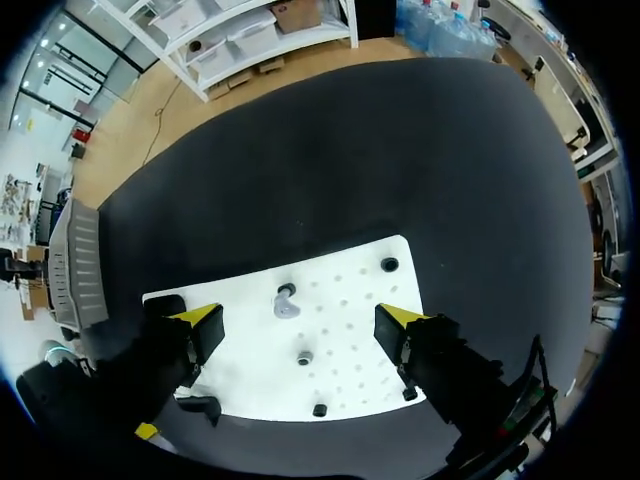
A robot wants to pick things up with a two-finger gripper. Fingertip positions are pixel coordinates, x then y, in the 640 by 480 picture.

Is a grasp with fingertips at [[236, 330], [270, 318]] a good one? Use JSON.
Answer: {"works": false, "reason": "misses"}

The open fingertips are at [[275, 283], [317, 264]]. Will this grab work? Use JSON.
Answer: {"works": false, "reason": "slips"}

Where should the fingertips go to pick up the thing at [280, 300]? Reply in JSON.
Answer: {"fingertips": [[269, 310], [310, 288]]}

